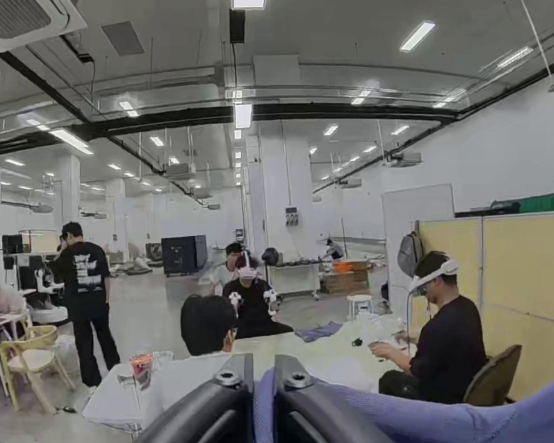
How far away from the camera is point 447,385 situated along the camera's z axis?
126.4 cm

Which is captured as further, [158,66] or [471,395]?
[158,66]

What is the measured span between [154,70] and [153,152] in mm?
2063

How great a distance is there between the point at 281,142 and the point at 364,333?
476.0 centimetres

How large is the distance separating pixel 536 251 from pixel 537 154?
19.693 ft

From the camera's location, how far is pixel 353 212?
771.4 centimetres

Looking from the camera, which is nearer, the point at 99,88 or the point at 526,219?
the point at 526,219

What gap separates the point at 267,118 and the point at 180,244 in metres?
3.656

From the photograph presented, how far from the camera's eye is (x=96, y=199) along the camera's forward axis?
7229 mm

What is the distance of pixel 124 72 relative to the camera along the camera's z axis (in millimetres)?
6054

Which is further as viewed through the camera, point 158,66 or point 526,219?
point 158,66

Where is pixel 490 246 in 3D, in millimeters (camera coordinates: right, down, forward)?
(1630, 197, 2113)

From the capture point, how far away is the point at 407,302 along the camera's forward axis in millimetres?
3062

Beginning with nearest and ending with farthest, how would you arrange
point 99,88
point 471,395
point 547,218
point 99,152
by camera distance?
point 471,395 < point 547,218 < point 99,88 < point 99,152

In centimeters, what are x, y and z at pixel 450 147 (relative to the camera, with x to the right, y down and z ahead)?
(480.4, -203.7, 794.6)

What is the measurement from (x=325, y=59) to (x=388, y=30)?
5.424 ft

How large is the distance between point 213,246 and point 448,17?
7.164 metres

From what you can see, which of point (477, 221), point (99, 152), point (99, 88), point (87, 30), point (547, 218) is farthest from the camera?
point (99, 152)

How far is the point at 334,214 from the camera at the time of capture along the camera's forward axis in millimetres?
7730

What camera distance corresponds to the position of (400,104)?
6874mm

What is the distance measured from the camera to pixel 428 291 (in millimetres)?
1524

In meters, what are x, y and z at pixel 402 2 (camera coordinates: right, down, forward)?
(2.280, -3.925, 4.636)

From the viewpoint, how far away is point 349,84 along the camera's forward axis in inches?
277.11
